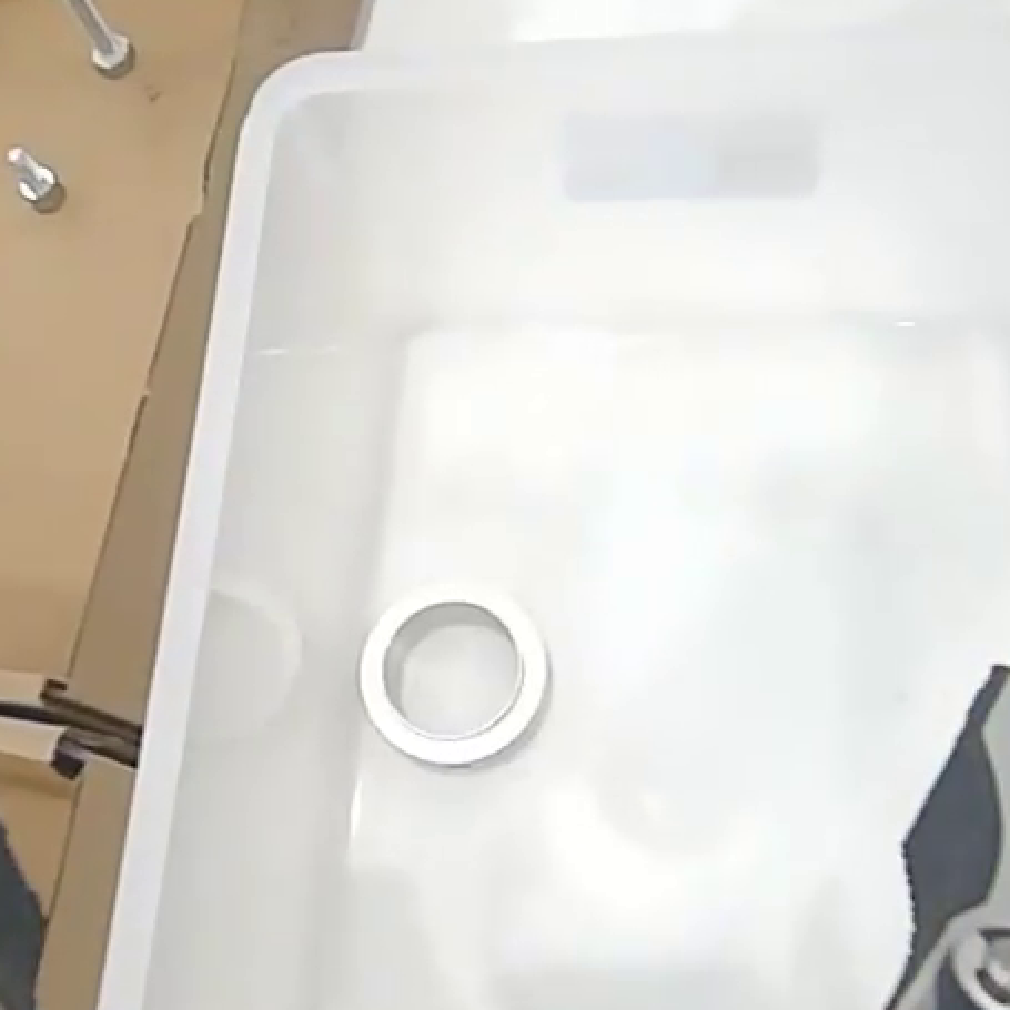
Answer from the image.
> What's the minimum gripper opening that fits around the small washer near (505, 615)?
About 5.0 cm
